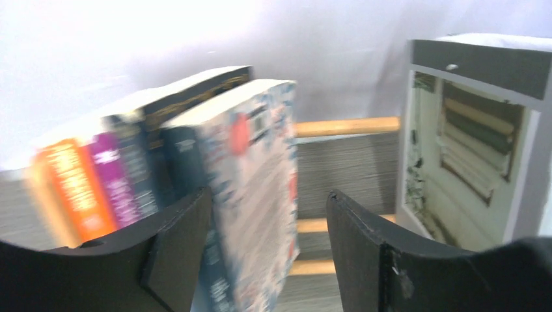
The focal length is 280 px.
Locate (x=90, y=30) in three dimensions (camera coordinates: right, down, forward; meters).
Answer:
(-0.144, -0.102, 0.221)

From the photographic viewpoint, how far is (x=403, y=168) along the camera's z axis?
273 mm

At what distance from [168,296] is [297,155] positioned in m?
0.318

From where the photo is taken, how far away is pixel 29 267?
0.044m

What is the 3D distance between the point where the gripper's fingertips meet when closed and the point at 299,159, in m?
0.251

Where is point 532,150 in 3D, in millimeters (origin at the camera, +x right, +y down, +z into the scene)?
(118, -4, 127)

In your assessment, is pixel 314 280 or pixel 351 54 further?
pixel 314 280

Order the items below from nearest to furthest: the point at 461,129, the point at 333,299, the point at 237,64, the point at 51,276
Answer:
the point at 51,276 → the point at 461,129 → the point at 237,64 → the point at 333,299

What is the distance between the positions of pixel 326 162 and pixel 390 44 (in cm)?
17.2

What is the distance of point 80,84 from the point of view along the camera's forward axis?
0.276m

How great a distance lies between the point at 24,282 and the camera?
0.141 ft

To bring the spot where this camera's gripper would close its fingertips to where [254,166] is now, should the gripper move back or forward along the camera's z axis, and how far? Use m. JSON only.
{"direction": "forward", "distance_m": 0.051}

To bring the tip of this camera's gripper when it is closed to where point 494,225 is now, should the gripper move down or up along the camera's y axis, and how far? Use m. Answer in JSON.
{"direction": "down", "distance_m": 0.020}

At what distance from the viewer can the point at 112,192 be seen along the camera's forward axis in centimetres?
15.4

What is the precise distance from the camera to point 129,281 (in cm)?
6.8

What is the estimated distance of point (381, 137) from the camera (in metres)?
0.398

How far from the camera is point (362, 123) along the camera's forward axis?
10.75 inches

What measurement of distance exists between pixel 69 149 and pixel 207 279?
0.372 feet

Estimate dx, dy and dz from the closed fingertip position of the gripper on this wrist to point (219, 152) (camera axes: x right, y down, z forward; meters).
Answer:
(-0.027, -0.022, 0.009)

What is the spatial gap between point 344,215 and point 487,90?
11.1 cm

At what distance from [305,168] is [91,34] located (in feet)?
0.913

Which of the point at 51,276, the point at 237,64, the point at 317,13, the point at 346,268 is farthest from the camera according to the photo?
the point at 237,64

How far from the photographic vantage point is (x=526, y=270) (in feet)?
0.123

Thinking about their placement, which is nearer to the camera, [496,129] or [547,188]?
[547,188]

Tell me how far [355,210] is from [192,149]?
87 mm

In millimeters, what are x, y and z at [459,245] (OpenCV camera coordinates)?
(133, 61, 198)

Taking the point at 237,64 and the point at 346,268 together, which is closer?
the point at 346,268
